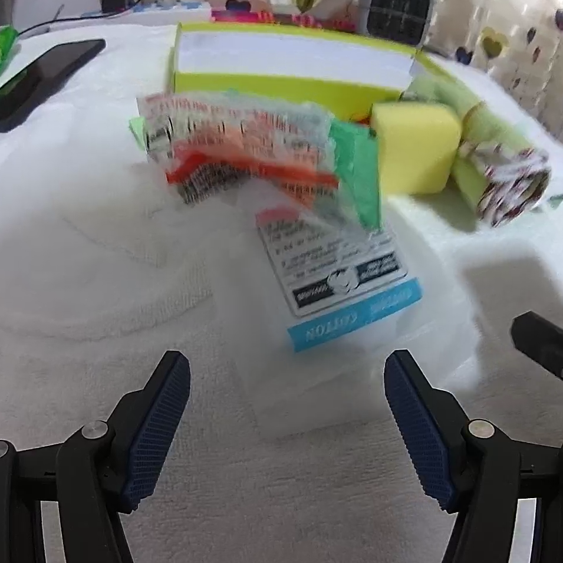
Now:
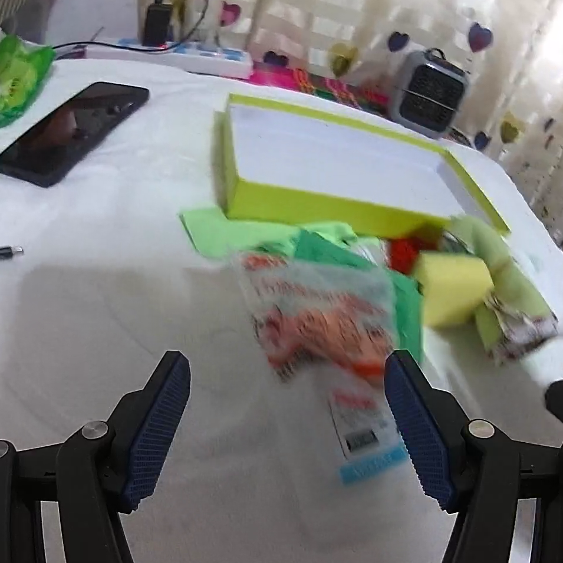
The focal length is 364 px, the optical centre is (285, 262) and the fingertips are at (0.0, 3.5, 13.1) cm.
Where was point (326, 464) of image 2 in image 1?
[271, 326]
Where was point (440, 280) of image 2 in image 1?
[394, 124]
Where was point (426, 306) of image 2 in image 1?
[384, 159]
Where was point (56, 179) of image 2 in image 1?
[17, 123]
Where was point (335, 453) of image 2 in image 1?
[282, 313]
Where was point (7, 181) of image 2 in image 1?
out of view
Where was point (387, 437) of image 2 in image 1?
[346, 287]
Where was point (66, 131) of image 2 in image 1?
[25, 82]
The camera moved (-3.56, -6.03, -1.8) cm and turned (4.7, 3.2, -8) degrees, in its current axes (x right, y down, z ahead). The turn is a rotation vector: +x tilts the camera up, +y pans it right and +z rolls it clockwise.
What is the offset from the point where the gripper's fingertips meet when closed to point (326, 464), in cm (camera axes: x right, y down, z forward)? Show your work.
Same point in image 1: (271, 326)
Lens distortion: too large to triangulate
Depth by eye ≈ 15.0 cm
Right of the camera ≈ 1.9 cm
Down from the camera ≈ 9.4 cm
From the fingertips = (right, down, depth) - fingertips = (1.9, 9.4, 15.0) - (0.0, 3.5, 13.1) = (1.9, 5.9, 1.9) cm
Between the fingers? no
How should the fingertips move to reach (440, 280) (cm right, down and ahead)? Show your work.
Same point in image 1: (394, 124)
Lens distortion: too large to triangulate
Depth by eye ≈ 20.4 cm
Right of the camera ≈ 9.3 cm
Down from the camera ≈ 1.1 cm
From the fingertips = (right, down, depth) - fingertips = (9.3, 1.1, 20.4) - (0.0, 3.5, 13.1) = (9.3, -2.4, 7.3) cm
Between the fingers? no
